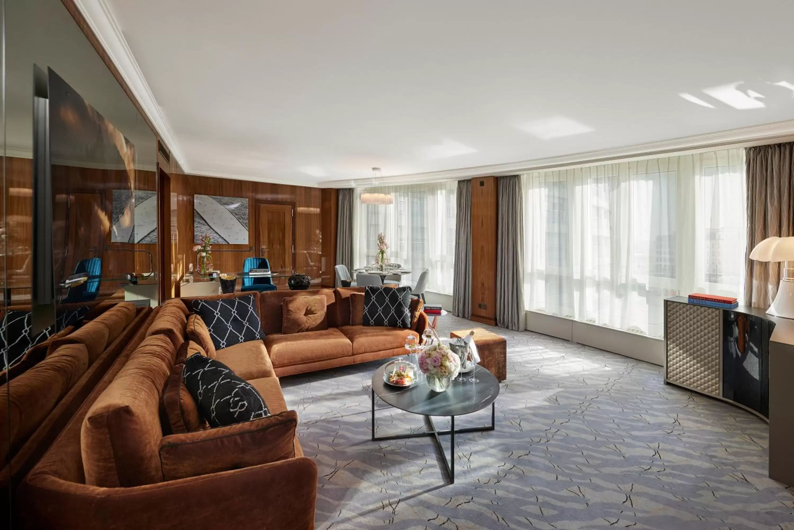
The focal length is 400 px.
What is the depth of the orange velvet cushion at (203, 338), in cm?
301.0
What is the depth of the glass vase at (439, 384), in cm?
264.5
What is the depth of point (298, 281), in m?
4.840
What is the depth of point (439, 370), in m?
2.594
